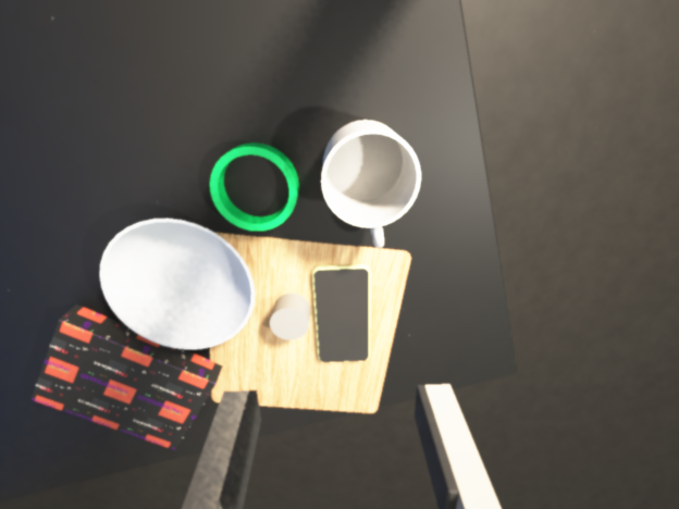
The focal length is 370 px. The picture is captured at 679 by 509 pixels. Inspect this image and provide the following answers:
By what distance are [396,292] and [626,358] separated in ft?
5.143

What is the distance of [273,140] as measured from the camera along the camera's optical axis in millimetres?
393

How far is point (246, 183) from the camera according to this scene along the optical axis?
1.353ft

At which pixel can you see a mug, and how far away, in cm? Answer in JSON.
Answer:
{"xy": [369, 176], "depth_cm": 40.8}

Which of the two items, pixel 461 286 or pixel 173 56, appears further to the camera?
pixel 461 286

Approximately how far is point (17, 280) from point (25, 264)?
0.027 meters

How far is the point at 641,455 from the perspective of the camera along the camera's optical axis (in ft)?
5.839

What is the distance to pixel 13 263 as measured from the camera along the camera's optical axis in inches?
17.68

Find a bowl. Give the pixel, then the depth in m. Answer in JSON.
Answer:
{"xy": [176, 284], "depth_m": 0.459}

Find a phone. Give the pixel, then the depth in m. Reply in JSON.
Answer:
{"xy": [342, 312], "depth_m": 0.477}

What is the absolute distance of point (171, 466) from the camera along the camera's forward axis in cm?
174.5

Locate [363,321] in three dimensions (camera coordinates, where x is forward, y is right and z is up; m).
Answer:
(0.483, 0.032, -0.088)

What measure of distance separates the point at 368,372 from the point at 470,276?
7.85 inches

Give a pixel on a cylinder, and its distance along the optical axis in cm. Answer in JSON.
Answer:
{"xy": [291, 317], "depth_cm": 44.7}

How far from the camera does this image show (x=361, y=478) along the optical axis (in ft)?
5.940

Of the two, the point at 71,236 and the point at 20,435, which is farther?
the point at 20,435

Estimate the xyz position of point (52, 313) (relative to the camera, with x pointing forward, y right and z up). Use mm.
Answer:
(481, -374, -78)

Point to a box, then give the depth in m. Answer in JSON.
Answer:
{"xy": [123, 379], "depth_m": 0.482}

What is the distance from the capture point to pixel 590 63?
3.432 feet

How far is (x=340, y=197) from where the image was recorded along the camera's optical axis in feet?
1.304

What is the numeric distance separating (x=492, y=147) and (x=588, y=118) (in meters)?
0.289

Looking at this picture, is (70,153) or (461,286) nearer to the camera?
(70,153)
